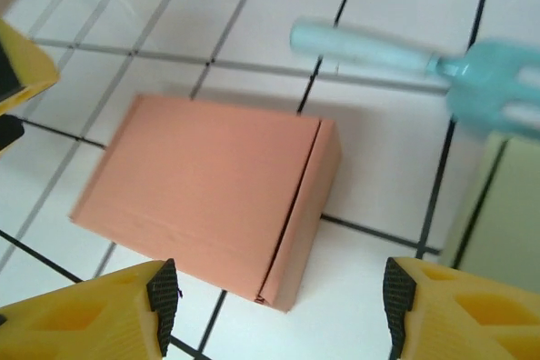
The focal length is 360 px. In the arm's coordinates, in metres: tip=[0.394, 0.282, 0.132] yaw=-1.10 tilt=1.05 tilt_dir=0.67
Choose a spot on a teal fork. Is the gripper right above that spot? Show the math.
Teal fork: pixel (417, 65)
Going straight down, the gripper lands at: (353, 321)
Error right in the picture ≈ 0.061 m
Error up in the picture ≈ 0.140 m
Picture right, in the arm's axes = (cos(yaw), sin(yaw)) = (cos(-1.10), sin(-1.10)) = (0.454, -0.891)
Picture up, in the arm's axes = (-sin(yaw), cos(yaw)) = (0.891, 0.454)
Move = error right × picture right + error up × picture up = 0.061 × (0.454, -0.891) + 0.140 × (0.891, 0.454) = (0.152, 0.009) m
Goal = tip + move = (0.394, 0.282) + (0.152, 0.009) = (0.546, 0.291) m
Distance to move = √(0.152² + 0.009²) = 0.152 m
Lined up (within 0.02 m)? 0.152 ≥ 0.02, so no
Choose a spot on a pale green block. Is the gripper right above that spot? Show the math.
Pale green block: pixel (518, 206)
Going straight down, the gripper lands at: (353, 321)
Error right in the picture ≈ 0.080 m
Error up in the picture ≈ 0.036 m
Picture right, in the arm's axes = (cos(yaw), sin(yaw)) = (cos(-1.10), sin(-1.10)) = (0.454, -0.891)
Picture up, in the arm's axes = (-sin(yaw), cos(yaw)) = (0.891, 0.454)
Move = error right × picture right + error up × picture up = 0.080 × (0.454, -0.891) + 0.036 × (0.891, 0.454) = (0.068, -0.055) m
Goal = tip + move = (0.394, 0.282) + (0.068, -0.055) = (0.462, 0.227) m
Distance to move = √(0.068² + (-0.055)²) = 0.087 m
Lined up (within 0.02 m)? 0.087 ≥ 0.02, so no
